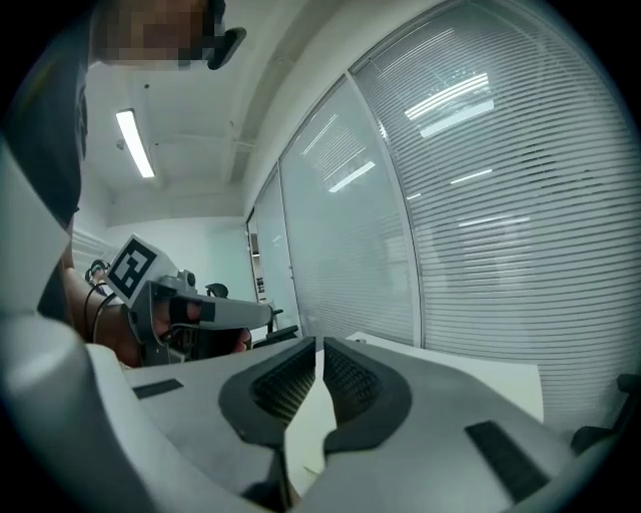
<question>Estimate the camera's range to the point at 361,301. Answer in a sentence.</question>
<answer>From the viewpoint of this photo, the point at 361,301 is 762 millimetres away.</answer>
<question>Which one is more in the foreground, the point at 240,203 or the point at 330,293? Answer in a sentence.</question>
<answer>Checking the point at 240,203 against the point at 330,293, the one with less depth is the point at 330,293.</answer>
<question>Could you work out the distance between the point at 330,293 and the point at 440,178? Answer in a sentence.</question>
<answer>The 3D distance between the point at 330,293 and the point at 440,178 comes to 827 millimetres.</answer>
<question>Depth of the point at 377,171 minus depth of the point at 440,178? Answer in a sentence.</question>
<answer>In this image, the point at 377,171 is behind the point at 440,178 by roughly 196 millimetres.</answer>
